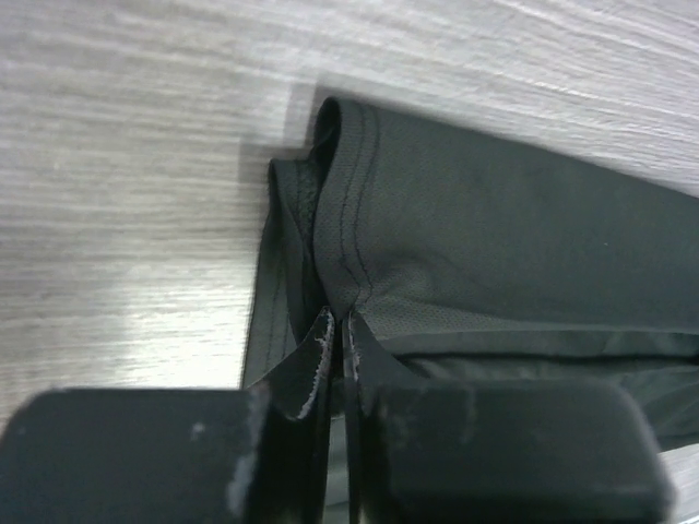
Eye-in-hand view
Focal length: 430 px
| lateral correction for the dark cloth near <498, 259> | right |
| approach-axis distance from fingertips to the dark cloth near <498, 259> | 53 mm |
